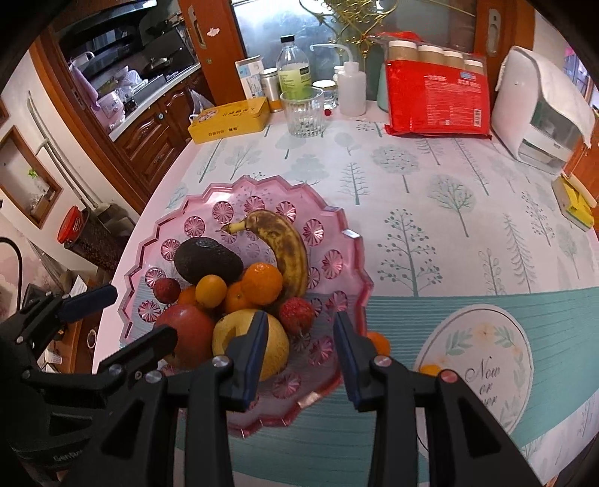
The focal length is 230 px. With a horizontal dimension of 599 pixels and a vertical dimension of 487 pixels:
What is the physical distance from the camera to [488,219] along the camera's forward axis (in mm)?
269

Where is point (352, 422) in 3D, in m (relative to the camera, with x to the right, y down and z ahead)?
(0.053, 0.167, 0.186)

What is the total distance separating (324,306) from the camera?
0.216 m

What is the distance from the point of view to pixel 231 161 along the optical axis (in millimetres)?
401

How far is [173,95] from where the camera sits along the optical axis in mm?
1091

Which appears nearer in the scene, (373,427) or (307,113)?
(373,427)

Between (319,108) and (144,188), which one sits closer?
(319,108)

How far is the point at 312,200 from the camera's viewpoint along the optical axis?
23.9 centimetres

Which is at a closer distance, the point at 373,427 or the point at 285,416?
the point at 285,416

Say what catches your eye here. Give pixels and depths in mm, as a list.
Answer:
- spotted banana [284, 239]: 232 mm
- red apple [185, 330]: 182 mm
- dark avocado [208, 258]: 236 mm
- pink scalloped tray [347, 239]: 208 mm
- yellow pear [277, 348]: 173 mm

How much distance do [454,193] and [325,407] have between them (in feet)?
1.167

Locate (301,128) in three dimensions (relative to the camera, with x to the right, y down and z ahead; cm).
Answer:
(0.1, -25.1, 39.4)

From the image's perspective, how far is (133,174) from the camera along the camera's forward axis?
898 millimetres

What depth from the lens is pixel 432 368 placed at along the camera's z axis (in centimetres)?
18.0

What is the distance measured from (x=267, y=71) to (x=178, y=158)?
29.6 centimetres

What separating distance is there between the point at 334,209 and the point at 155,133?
143.3 centimetres

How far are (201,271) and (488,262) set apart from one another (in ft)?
1.213

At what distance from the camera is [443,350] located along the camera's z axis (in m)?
0.204
